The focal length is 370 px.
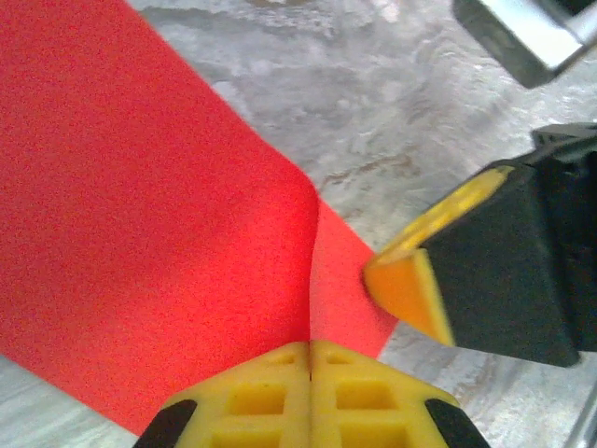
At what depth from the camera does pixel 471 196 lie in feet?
0.405

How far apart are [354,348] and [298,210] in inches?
2.35

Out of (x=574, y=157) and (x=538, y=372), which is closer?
(x=574, y=157)

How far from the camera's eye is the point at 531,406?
0.196 m

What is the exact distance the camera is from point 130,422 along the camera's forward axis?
4.30 inches

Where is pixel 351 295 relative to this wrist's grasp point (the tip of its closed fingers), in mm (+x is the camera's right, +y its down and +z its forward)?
(18, -7, 54)

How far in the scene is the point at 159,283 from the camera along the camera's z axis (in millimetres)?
116

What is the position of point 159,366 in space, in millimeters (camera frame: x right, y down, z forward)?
(-45, 44, 114)

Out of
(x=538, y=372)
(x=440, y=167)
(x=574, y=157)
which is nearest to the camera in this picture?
(x=574, y=157)

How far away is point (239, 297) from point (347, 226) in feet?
0.170

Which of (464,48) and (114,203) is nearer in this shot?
(114,203)

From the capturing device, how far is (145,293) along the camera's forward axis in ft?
0.372

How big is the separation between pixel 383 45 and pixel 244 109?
3.01 inches

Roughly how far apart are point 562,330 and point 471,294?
0.026 m

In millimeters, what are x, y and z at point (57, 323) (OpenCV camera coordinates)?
(-70, 28, 103)

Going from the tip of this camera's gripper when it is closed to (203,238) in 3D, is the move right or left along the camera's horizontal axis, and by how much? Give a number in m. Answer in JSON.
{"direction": "left", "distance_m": 0.035}

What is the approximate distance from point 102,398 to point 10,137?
78 mm

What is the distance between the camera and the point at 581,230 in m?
0.102

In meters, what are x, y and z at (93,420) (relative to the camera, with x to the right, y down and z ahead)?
(-0.061, 0.057, 0.105)

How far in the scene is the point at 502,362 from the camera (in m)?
0.187

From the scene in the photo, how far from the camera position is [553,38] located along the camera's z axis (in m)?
0.098

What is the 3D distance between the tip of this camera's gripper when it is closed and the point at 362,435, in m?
0.035

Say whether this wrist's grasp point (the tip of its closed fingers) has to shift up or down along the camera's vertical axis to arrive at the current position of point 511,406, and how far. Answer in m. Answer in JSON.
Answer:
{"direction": "down", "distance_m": 0.060}

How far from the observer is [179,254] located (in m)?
0.119

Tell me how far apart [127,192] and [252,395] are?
0.245ft

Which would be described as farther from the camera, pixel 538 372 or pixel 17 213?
pixel 538 372

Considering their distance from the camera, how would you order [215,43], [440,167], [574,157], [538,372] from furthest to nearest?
1. [538,372]
2. [440,167]
3. [215,43]
4. [574,157]
